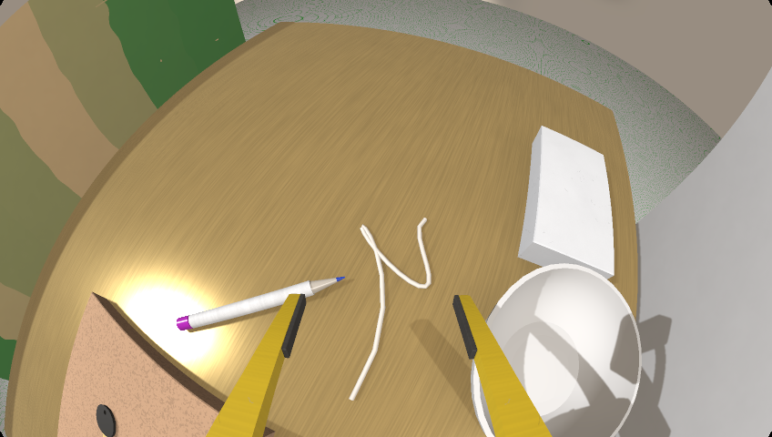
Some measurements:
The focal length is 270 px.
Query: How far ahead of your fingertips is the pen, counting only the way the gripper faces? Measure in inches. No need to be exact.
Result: About 1 inch.
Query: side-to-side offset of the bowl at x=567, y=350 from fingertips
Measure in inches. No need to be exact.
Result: Right 5 inches.
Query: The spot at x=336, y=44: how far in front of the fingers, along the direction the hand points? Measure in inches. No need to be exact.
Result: About 14 inches.
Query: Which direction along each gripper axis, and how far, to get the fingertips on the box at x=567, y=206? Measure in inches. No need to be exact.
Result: Right 6 inches, then up 1 inch, then forward 3 inches.
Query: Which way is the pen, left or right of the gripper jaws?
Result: Left.
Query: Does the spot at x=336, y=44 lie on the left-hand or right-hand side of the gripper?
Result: Left.
